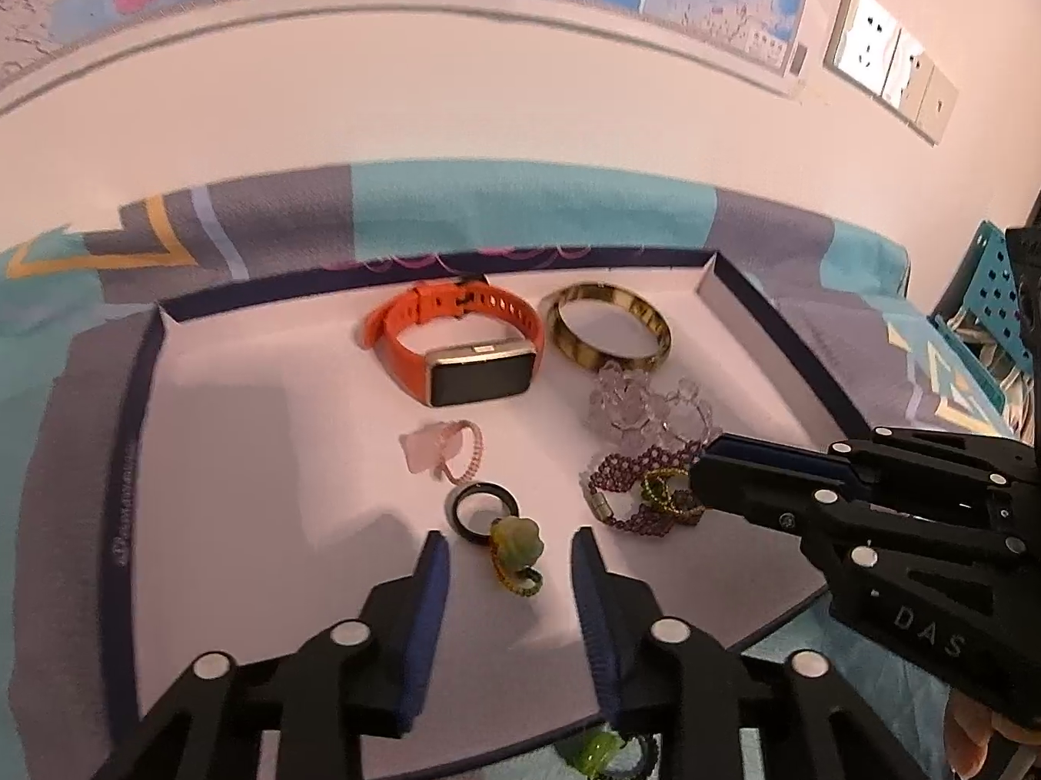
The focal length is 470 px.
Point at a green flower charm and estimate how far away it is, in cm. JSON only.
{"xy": [517, 538], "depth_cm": 13.7}
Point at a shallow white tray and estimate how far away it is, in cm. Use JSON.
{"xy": [227, 420], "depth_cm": 16.1}
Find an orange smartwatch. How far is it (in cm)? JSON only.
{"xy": [462, 354], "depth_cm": 16.7}
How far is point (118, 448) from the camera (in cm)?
11.6
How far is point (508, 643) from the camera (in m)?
0.131
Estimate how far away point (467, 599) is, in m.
0.138
